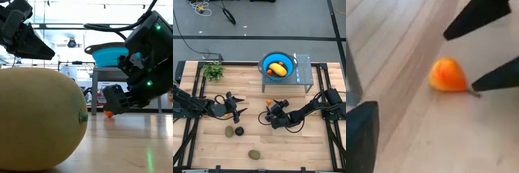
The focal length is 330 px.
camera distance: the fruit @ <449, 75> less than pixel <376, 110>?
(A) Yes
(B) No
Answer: B
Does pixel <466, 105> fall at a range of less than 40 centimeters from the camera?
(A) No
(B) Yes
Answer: B
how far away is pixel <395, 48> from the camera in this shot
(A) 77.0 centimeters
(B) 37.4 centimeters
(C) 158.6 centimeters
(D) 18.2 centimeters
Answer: B
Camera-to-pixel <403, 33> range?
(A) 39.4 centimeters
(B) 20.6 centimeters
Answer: A
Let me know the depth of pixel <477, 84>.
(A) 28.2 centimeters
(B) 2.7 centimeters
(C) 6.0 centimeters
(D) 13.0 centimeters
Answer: A
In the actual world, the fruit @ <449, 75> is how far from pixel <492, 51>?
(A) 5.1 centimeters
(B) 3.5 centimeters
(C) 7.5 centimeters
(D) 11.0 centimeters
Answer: C
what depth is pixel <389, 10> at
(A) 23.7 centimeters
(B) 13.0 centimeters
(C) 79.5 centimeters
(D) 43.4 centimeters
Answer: D
